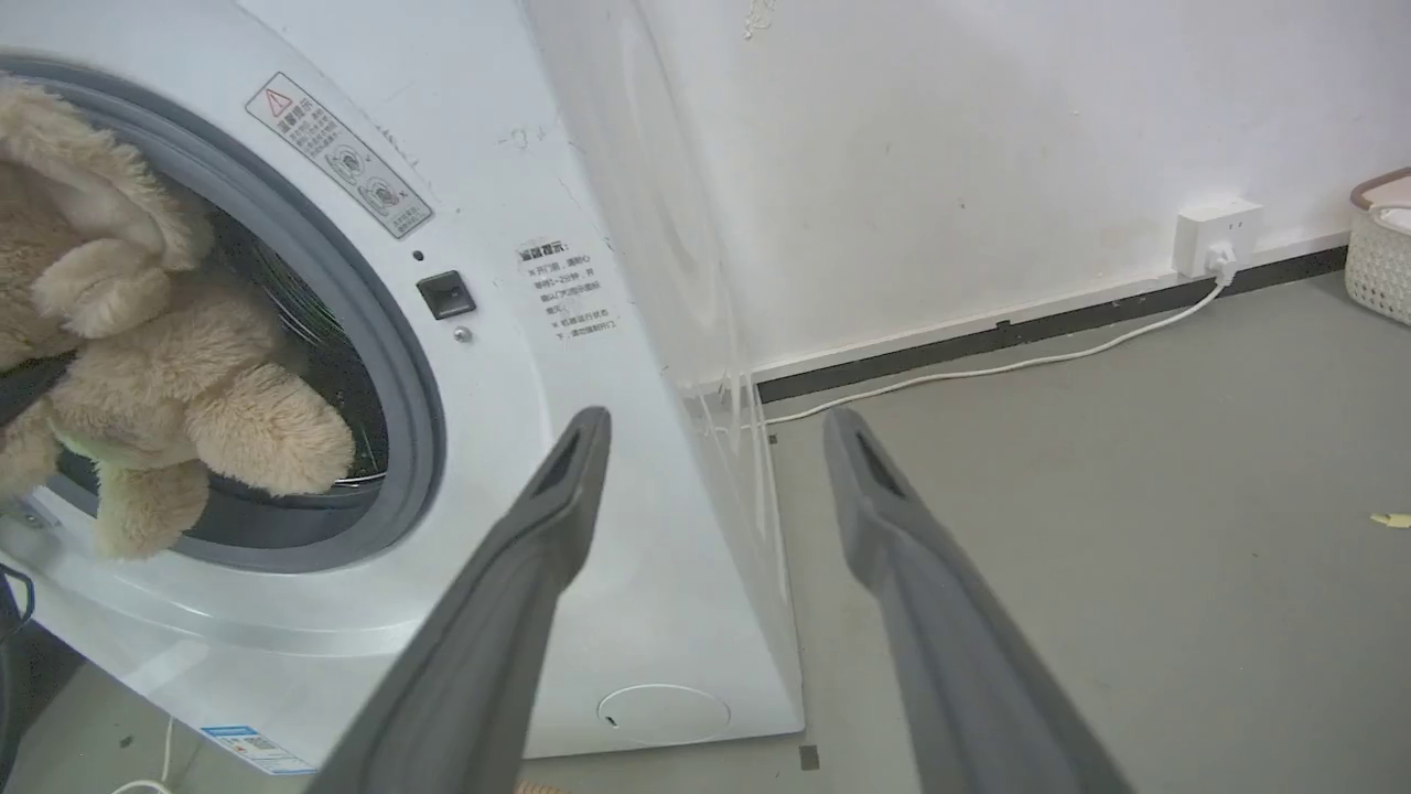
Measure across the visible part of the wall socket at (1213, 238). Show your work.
Actual span ≈ 10.6 cm
Endpoints: (1175, 238), (1256, 238)
Span in the image = 1256 - 1175 = 81 px
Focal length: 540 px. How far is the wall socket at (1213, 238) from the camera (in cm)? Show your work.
Distance = focal length · actual span / span in the image = 540 · 10.6 / 81 = 70.7 cm
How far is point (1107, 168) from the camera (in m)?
0.713
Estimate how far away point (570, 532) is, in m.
0.084
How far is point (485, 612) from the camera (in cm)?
6.7
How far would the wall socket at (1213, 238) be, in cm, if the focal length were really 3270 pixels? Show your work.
Distance = focal length · actual span / span in the image = 3270 · 10.6 / 81 = 427.9 cm
